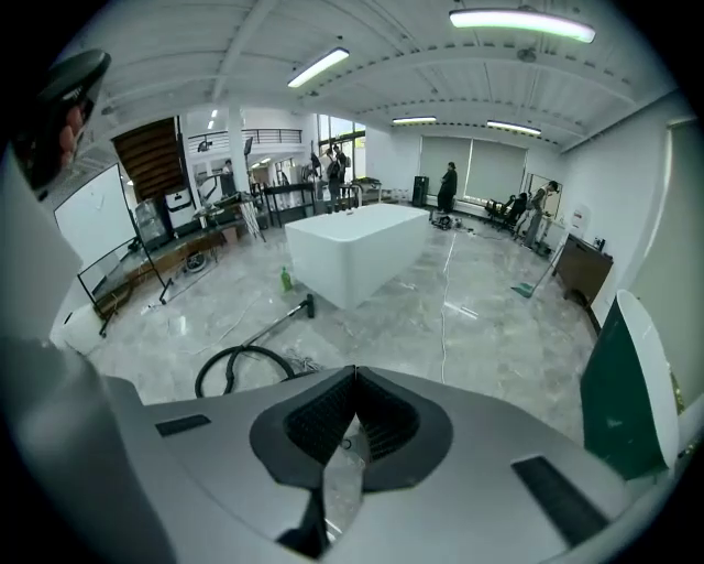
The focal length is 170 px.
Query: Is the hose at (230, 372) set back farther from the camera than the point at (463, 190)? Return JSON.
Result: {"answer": false}
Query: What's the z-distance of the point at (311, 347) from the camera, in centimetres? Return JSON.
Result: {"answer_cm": 107.6}
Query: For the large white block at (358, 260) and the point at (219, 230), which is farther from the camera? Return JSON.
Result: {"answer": "point at (219, 230)"}
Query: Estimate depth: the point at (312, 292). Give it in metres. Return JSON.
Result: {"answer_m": 1.564}
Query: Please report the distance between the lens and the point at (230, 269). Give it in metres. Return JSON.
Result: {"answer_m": 2.004}
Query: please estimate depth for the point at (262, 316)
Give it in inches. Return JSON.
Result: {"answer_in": 51.1}
